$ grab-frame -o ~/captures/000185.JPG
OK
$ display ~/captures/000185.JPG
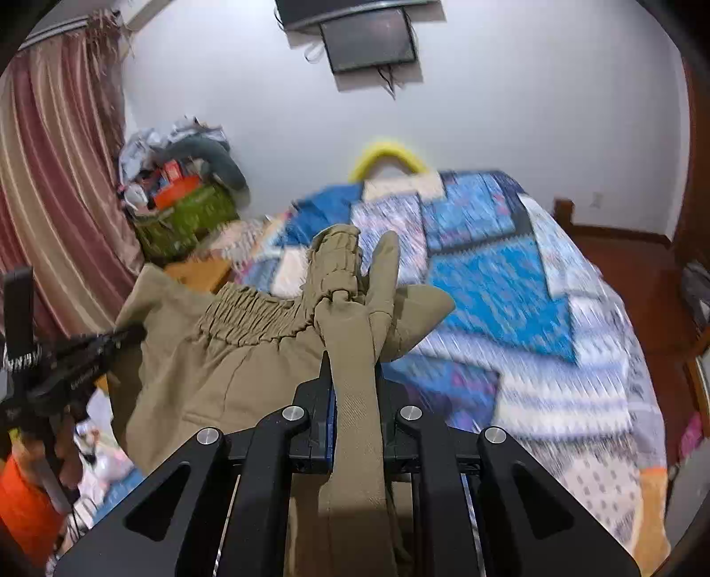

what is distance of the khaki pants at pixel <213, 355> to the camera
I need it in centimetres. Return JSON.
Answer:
{"estimate_cm": 18.4}
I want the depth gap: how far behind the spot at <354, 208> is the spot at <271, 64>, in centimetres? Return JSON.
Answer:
{"estimate_cm": 35.7}
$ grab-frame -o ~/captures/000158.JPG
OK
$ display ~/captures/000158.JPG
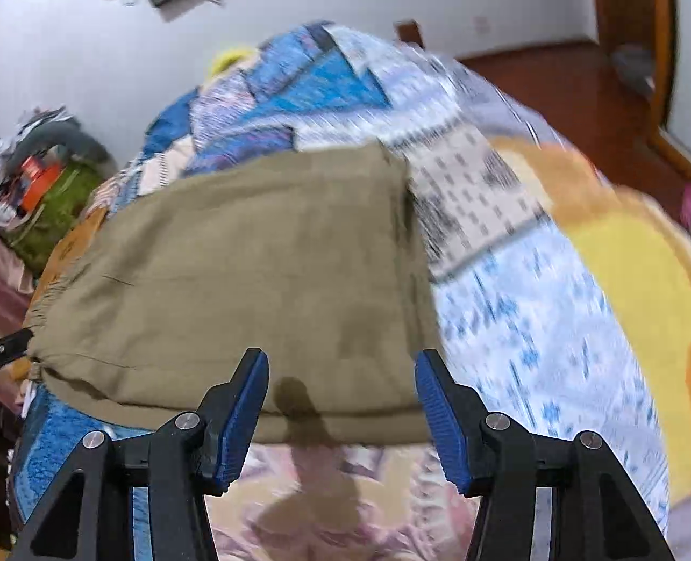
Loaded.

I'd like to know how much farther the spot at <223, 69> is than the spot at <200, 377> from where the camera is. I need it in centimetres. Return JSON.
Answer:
{"estimate_cm": 113.9}
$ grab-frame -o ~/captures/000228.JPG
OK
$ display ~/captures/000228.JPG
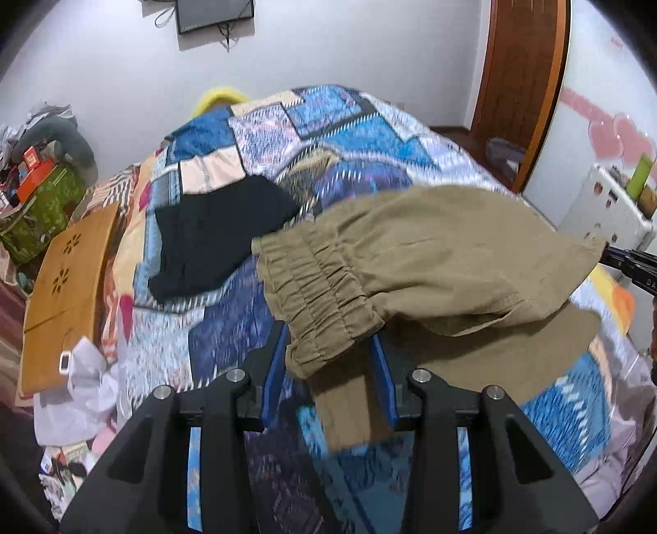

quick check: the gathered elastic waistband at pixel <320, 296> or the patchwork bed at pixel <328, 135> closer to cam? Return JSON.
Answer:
{"estimate": "gathered elastic waistband"}
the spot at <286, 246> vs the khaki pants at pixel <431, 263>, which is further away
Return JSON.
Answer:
{"estimate": "spot at <286, 246>"}
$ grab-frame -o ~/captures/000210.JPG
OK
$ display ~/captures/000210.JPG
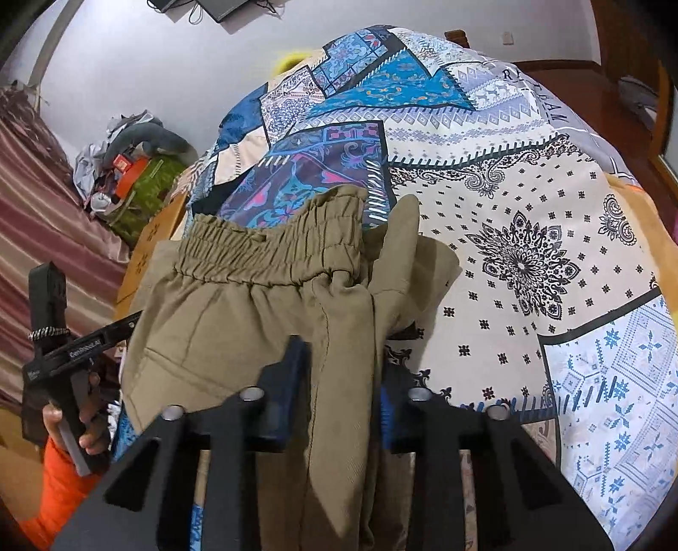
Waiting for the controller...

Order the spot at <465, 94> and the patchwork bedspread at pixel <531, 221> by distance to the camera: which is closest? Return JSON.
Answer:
{"estimate": "patchwork bedspread at pixel <531, 221>"}
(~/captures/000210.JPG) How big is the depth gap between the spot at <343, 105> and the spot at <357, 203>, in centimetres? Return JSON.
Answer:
{"estimate_cm": 15.5}
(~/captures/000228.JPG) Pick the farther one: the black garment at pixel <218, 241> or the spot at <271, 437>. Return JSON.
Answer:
{"estimate": "black garment at pixel <218, 241>"}
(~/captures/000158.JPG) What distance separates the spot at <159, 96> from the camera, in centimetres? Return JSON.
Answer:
{"estimate_cm": 129.9}
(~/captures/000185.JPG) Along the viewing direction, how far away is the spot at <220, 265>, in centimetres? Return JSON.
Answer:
{"estimate_cm": 76.7}
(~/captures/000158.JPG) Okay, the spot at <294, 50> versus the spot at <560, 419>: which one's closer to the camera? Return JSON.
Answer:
{"estimate": "spot at <560, 419>"}
